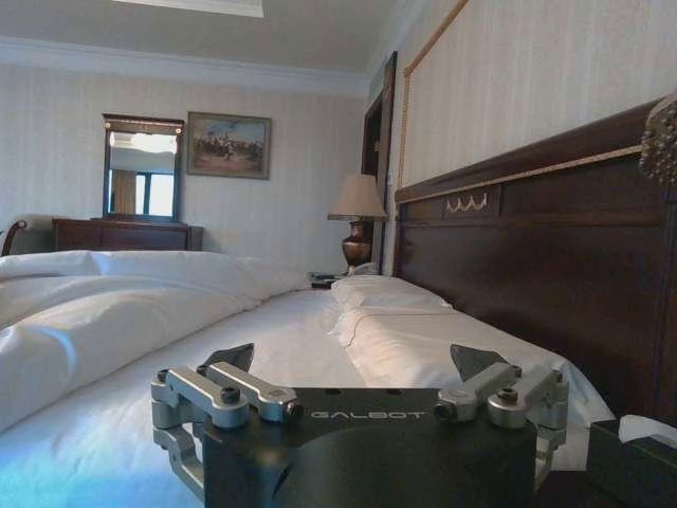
(1) Next: point (205, 235) or point (422, 266), which is closer to the camera?
Solution: point (422, 266)
(2) From the camera, how far is point (369, 140), in m?
Solution: 4.08
(3) distance camera point (415, 133)
Answer in m.
Solution: 2.45
(4) Relative to the camera, is point (400, 25) nearer than point (294, 176)?
Solution: yes
(5) Estimate how far point (422, 266) lies from point (304, 213) in the physical scene. Answer in m.
Solution: 2.31
(6) Point (304, 213) is how far from the camera, in m?
Solution: 4.20
(7) distance point (294, 176) and point (369, 140)
Answer in m.
Solution: 0.82
